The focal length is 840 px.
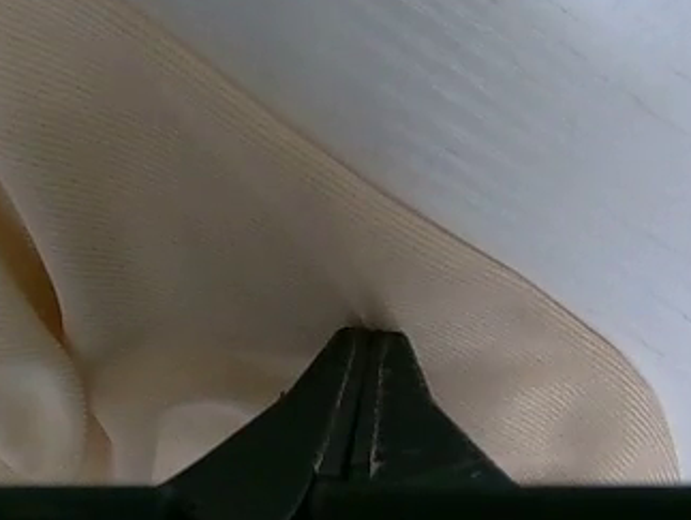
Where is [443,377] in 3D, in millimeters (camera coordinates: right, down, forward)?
(18, 22, 153)

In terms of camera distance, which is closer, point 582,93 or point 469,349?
point 582,93

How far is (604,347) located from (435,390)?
0.104 feet

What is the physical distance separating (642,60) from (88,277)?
0.307 feet

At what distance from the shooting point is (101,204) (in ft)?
0.437

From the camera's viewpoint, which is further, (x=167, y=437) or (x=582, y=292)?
(x=167, y=437)

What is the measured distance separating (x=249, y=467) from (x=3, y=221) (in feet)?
0.241

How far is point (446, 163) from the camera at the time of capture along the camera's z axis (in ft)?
0.415

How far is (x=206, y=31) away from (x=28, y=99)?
2.8 cm

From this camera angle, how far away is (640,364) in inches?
6.02

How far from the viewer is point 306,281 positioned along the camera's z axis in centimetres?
14.1

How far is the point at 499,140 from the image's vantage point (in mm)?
123

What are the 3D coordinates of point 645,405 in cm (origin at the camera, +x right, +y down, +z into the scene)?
(5.8, 2.8, 15.8)

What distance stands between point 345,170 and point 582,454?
3.18 inches

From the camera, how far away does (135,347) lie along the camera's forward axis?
0.152 metres

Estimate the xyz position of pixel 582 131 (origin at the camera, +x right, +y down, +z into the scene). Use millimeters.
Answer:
(35, -19, 122)

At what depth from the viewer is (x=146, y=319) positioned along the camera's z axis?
0.485ft

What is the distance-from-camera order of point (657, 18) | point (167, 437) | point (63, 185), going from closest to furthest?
point (657, 18), point (63, 185), point (167, 437)

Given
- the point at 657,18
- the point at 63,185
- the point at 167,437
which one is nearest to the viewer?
the point at 657,18

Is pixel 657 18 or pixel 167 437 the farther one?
pixel 167 437

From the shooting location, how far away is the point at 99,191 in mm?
132

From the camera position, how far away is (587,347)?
0.149m
